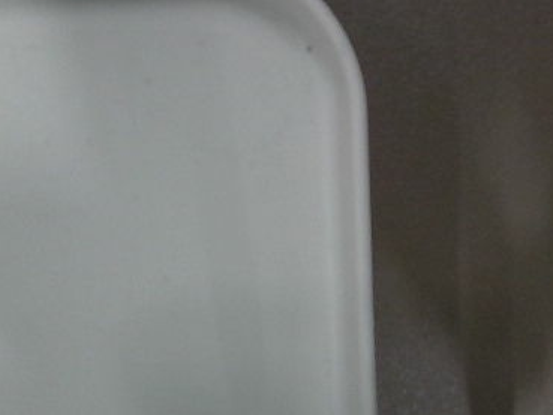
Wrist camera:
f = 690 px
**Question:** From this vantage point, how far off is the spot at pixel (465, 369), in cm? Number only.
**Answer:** 16.2

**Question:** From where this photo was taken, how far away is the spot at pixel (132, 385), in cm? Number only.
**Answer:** 16.5

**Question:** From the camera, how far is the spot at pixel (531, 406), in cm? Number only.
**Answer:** 16.4

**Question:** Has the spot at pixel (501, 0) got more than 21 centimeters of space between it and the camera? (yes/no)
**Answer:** No

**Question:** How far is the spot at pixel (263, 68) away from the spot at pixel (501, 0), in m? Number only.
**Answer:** 0.053

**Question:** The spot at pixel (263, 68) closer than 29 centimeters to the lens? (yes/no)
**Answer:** Yes

